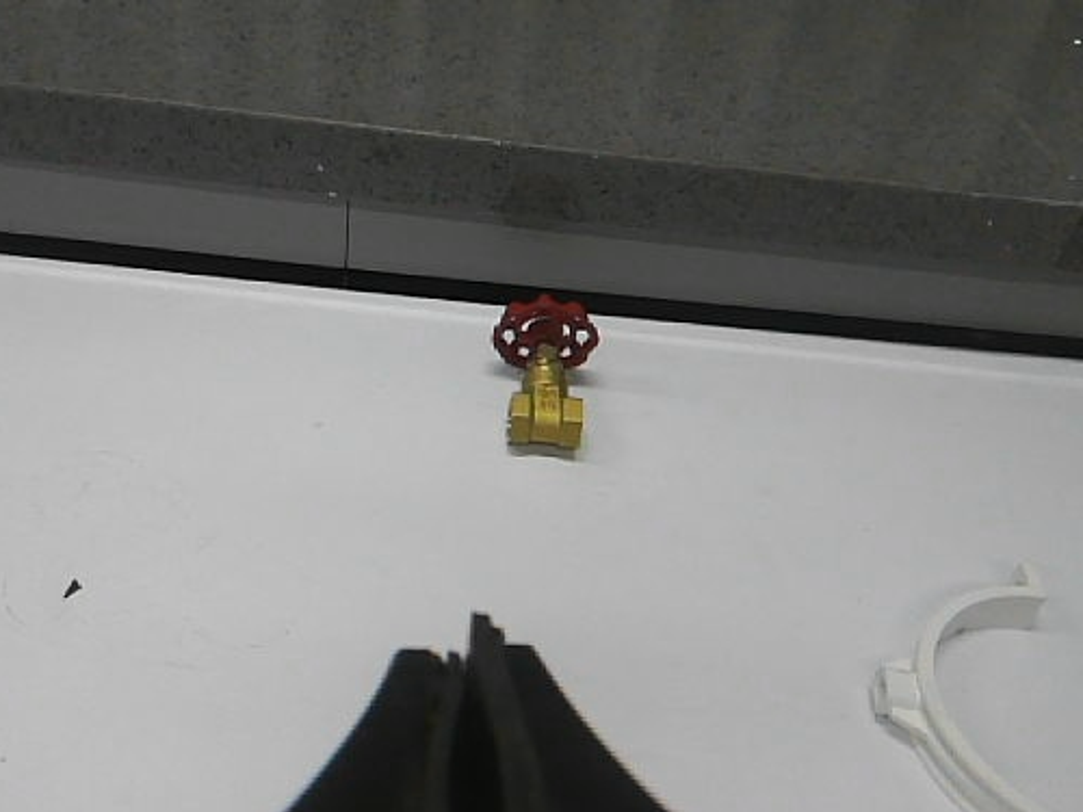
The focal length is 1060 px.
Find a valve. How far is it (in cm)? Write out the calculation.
Position in the image: (542, 336)
Edges: (534, 443), (550, 296)
Size in the image = sqrt((550 - 534)**2 + (443 - 296)**2) = 148 px
True size ~ 7.4 cm
Depth = focal length * true size / size in the image = 1060 * 7.4 / 148 = 53.0 cm
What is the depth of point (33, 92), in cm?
52.2
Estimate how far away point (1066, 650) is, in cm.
44.3
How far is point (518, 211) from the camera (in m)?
0.557
